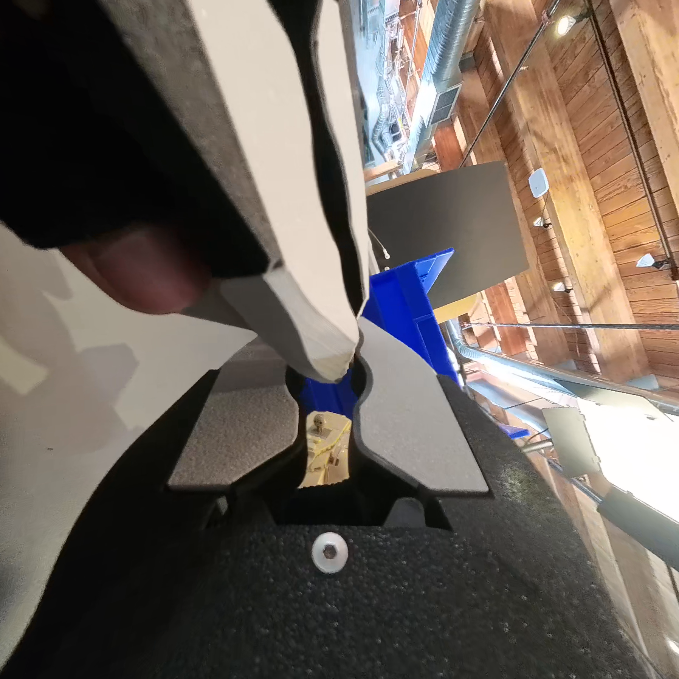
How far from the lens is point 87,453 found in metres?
0.109

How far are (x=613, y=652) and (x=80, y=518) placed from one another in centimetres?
8.9

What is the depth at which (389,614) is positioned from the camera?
4.4cm

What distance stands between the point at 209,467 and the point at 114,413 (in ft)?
0.289

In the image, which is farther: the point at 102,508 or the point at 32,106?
the point at 102,508

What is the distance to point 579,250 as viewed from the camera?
3181 millimetres

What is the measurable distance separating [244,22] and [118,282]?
0.144 feet

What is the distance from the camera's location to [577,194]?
3.148 meters

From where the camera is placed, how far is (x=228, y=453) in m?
0.068

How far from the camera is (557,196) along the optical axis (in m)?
3.168

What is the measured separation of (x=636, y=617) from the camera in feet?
14.761

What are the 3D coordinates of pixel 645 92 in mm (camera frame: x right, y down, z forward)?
(1963, -1596, 2034)

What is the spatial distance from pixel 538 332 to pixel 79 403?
5235 millimetres

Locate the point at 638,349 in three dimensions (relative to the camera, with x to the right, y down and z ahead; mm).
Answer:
(3022, 100, 3191)

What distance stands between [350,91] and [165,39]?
0.070 m

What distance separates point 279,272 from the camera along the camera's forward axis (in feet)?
0.173

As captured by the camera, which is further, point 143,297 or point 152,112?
point 143,297

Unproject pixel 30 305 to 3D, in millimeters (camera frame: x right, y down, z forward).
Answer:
(-111, -12, 106)

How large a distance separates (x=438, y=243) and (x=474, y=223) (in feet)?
0.380

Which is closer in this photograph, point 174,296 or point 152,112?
point 152,112

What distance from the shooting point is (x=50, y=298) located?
11.3 centimetres
